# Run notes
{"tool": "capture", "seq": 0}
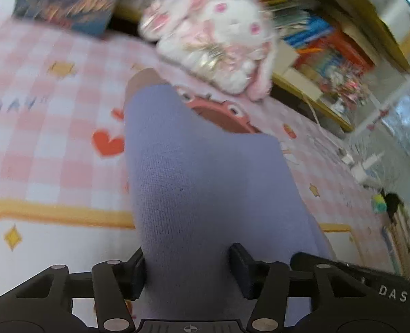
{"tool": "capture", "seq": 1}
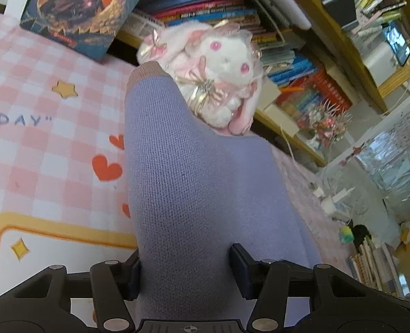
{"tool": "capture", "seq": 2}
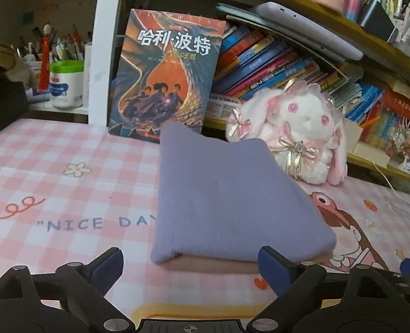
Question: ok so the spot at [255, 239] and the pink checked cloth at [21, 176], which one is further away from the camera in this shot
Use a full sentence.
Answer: Out of the spot at [255, 239] and the pink checked cloth at [21, 176], the one further from the camera is the pink checked cloth at [21, 176].

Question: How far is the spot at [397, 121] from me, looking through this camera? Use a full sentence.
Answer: Relative to the camera, the spot at [397, 121] sits at a depth of 55.1 cm.

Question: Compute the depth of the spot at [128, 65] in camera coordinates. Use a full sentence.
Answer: Relative to the camera, the spot at [128, 65] sits at a depth of 39.6 cm.

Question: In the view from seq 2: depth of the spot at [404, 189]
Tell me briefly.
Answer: The spot at [404, 189] is at a depth of 60.1 cm.

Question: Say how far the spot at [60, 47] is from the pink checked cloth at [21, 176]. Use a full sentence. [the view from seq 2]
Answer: In the real scene, the spot at [60, 47] and the pink checked cloth at [21, 176] are separated by 39.8 cm, point to point.

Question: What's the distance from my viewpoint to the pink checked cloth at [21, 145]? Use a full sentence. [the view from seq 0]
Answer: The range from the camera to the pink checked cloth at [21, 145] is 15.8 cm.

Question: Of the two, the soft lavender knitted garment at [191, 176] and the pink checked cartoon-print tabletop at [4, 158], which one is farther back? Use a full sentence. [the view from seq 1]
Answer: Of the soft lavender knitted garment at [191, 176] and the pink checked cartoon-print tabletop at [4, 158], the one sitting further away is the pink checked cartoon-print tabletop.

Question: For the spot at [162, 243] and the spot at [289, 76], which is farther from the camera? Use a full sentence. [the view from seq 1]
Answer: Of the pair the spot at [162, 243] and the spot at [289, 76], the one farther out is the spot at [289, 76].

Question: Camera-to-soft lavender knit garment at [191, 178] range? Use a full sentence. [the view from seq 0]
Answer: The picture puts the soft lavender knit garment at [191, 178] at a depth of 13.8 cm.

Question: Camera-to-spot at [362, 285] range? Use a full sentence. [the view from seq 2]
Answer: The camera is separated from the spot at [362, 285] by 7.5 cm.

